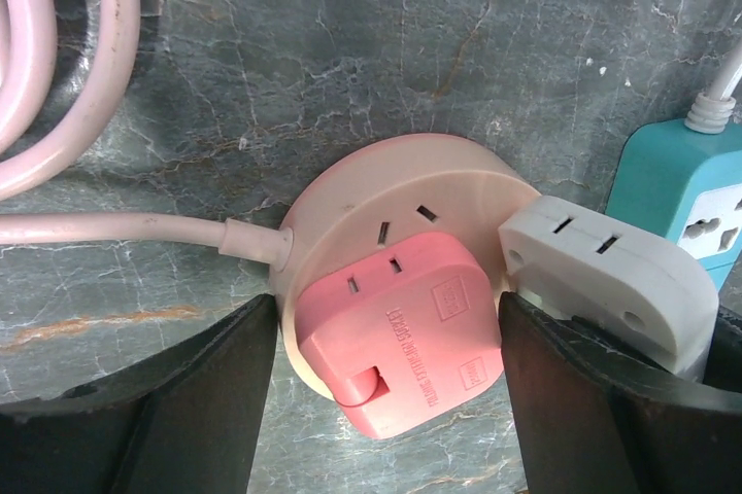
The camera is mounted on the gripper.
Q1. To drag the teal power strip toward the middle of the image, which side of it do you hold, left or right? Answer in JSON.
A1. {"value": "left"}

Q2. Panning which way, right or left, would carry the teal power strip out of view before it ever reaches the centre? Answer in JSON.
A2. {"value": "left"}

